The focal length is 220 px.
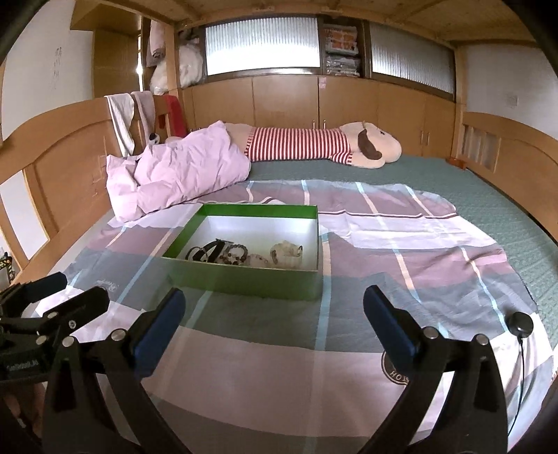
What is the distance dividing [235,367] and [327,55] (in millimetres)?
1656

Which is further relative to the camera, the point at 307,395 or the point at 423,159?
the point at 423,159

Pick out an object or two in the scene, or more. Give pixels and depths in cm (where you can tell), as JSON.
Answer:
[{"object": "jewelry", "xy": [241, 255], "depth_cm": 44.8}, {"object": "green box", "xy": [243, 282], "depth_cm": 33.8}, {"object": "pink quilt", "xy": [181, 170], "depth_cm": 66.1}, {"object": "cord", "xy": [523, 379]}, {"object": "striped plush toy", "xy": [314, 145], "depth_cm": 100.0}]

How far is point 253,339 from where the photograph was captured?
286 mm

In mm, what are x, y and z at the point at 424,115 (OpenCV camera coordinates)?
(997, -752, 1029)

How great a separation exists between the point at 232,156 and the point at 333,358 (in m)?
0.713

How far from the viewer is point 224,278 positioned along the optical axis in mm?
340

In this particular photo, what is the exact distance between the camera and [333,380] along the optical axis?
0.729ft

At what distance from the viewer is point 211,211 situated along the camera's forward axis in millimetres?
511

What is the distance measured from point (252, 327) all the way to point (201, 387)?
0.126 m

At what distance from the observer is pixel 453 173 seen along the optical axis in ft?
2.980

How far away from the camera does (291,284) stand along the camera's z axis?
0.323 metres

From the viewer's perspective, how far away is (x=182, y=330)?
0.296 metres

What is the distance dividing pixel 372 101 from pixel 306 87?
1.367ft

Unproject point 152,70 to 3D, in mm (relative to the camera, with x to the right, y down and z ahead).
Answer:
(-850, -1086, 1003)

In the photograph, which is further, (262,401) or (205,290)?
(205,290)

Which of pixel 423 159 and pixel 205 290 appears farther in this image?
pixel 423 159

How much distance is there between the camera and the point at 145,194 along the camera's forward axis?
0.593 metres
